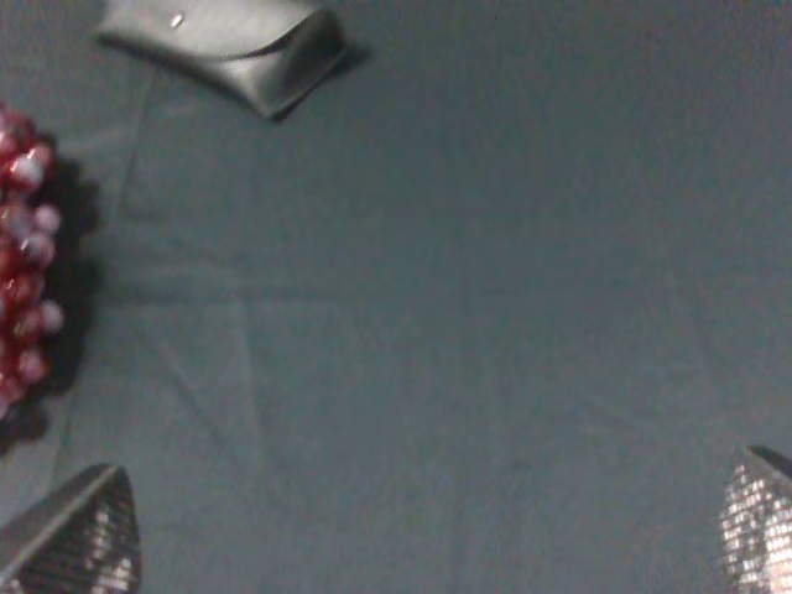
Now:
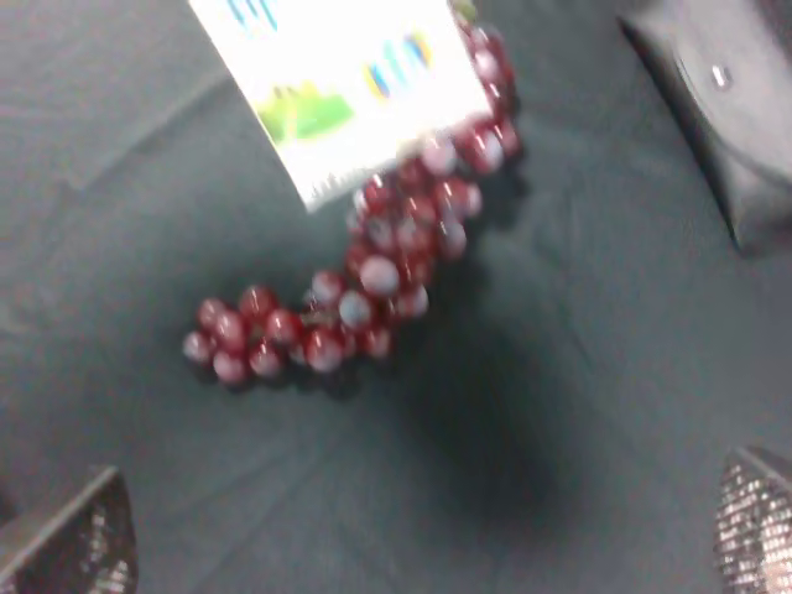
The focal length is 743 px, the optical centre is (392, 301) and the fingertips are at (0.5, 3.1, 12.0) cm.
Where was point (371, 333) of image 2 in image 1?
[16, 363]
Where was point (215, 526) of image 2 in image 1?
out of view
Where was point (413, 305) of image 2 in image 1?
[42, 320]
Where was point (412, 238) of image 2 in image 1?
out of view
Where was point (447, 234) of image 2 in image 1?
[26, 245]
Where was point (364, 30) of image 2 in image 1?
out of view
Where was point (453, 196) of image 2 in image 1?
[10, 217]
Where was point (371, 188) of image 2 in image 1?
out of view
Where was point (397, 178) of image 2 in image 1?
out of view
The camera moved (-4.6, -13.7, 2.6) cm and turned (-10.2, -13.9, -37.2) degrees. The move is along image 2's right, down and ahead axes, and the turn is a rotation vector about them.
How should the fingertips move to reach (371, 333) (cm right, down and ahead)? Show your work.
In image 1: (16, 363)
Lens distortion: small
Without the rotation = (16, 363) rotated by (10.2, 13.9, 37.2) degrees = (280, 67)
Shift in y = 67 - 333 = -266 px
Pixels from centre = 67 - 301 = -234 px
Depth = (focal length · move down - pixels from centre · move ahead) / shift = (743 · (-13.7) - (-234) · 2.6) / (-266) = (-10179.1 - (-608.4)) / (-266) = -9570.7 / (-266) = 36.0 cm
Right of the camera = (x - centre x) · depth / focal length = (371 - 392) · 36.0 / 743 = -1.0 cm
Down from the camera = (y - centre y) · depth / focal length = (333 - 301) · 36.0 / 743 = 1.6 cm
From the fingertips = (right, down, depth) - fingertips = (-1.0, 1.6, 36.0) - (0.5, 3.1, 12.0) = (-1.5, -1.5, 24.0) cm
Is that point where the fingertips would close? no
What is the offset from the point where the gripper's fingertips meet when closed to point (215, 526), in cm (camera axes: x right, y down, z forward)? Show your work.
In image 1: out of view, so can't triangulate
Depth ≈ 34.9 cm
Right of the camera = (x - centre x) · depth / focal length = (215 - 392) · 34.9 / 743 = -8.3 cm
Down from the camera = (y - centre y) · depth / focal length = (526 - 301) · 34.9 / 743 = 10.6 cm
From the fingertips = (right, down, depth) - fingertips = (-8.3, 10.6, 34.9) - (0.5, 3.1, 12.0) = (-8.8, 7.5, 22.9) cm
Is that point where the fingertips would close? no
